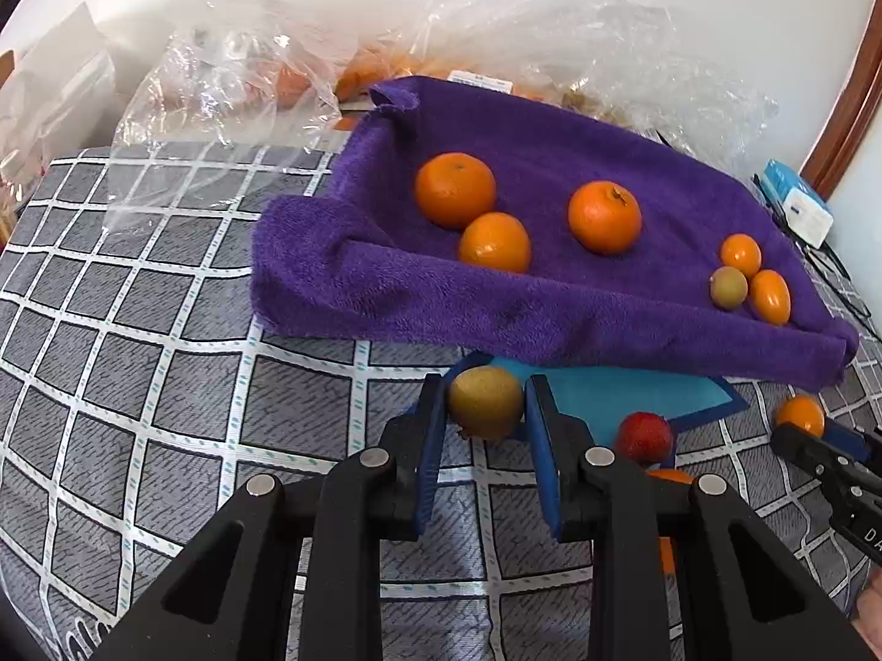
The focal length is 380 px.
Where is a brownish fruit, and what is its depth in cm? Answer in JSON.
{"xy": [486, 401], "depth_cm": 10.9}
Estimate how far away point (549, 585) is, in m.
0.093
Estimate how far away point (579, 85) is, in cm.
34.0
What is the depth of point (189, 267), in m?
0.137
